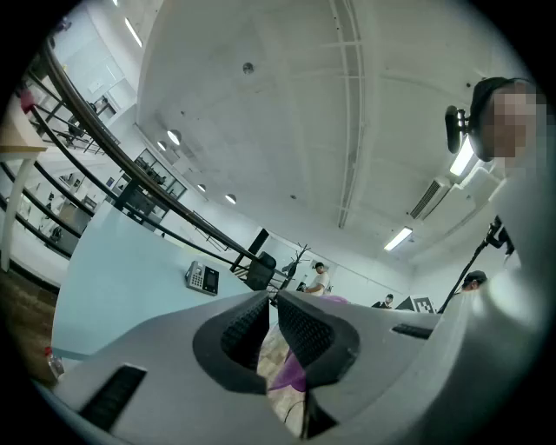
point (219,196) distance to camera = 6.10m
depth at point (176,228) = 5.89m
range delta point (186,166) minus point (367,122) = 3.56m
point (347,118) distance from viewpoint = 1.61m
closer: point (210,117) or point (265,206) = point (210,117)
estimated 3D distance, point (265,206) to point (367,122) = 4.62m
